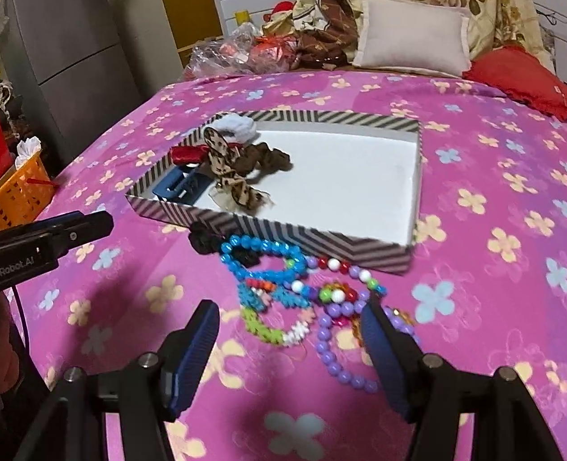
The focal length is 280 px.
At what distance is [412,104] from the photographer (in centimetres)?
43.6

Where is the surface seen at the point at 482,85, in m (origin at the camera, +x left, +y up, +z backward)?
(-0.475, 0.351, -0.461)

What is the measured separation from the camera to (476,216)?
23.1 centimetres

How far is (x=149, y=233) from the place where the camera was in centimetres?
30.6

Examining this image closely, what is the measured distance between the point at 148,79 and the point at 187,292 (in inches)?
72.98

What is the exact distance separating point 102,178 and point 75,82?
0.98m

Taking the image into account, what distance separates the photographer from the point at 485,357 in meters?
0.14

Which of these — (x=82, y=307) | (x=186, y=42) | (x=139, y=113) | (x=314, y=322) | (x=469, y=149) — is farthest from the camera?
(x=186, y=42)

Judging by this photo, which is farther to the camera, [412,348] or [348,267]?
[348,267]

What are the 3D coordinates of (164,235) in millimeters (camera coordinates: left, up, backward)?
(137, -5, -297)

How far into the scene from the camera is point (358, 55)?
0.79m

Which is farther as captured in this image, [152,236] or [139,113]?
[139,113]

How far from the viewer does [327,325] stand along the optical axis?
7.06 inches

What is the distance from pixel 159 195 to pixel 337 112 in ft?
0.87

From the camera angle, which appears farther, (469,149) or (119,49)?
(119,49)

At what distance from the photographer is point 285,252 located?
228 millimetres

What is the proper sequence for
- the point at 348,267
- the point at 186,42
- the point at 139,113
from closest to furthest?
the point at 348,267, the point at 139,113, the point at 186,42

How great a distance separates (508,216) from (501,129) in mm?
250

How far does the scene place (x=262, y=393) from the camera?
16.2 centimetres

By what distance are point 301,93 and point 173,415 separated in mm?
619

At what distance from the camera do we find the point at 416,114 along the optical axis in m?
0.41

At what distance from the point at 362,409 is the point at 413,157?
0.948 feet

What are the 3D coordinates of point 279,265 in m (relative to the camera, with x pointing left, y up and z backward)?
(0.004, -0.030, -0.237)
